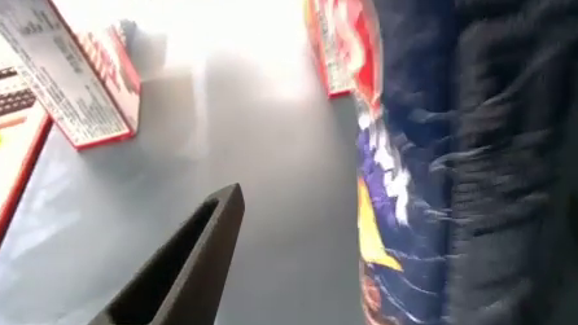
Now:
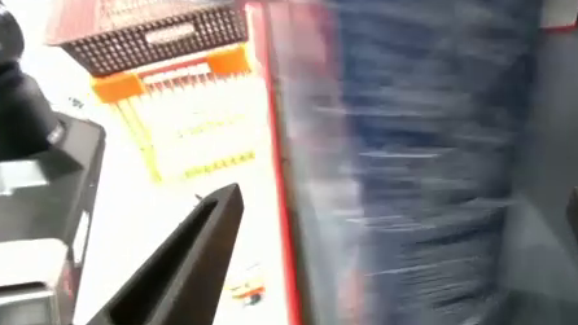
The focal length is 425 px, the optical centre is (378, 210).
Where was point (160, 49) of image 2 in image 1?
[7, 97]
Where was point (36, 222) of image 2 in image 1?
out of view
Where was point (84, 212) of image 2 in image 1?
out of view
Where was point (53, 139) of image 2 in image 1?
out of view
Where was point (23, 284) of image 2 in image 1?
out of view
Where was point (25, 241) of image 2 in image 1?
out of view
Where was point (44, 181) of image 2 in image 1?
out of view
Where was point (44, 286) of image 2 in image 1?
out of view
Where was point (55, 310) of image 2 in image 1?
out of view
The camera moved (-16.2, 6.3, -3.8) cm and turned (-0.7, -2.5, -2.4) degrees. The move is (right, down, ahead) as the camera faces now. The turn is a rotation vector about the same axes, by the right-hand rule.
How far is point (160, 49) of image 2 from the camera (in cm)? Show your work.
In image 1: (7, 97)
Lens distortion: small
With the camera's turn undone = (7, 97) rotated by (0.7, 2.5, 2.4) degrees = (42, 81)
Parallax in x = 42 - 160 = -118 px
Pixels from centre = 42 - 378 = -336 px
Depth = (focal length * move right - pixels from centre * move ahead) / parallax = (425 * (-16.2) - (-336) * (-3.8)) / (-118) = (-6885 - 1276.8) / (-118) = -8161.8 / (-118) = 69.2 cm
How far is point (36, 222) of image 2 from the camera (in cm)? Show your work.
In image 1: out of view, so can't triangulate
Depth ~ 39.9 cm
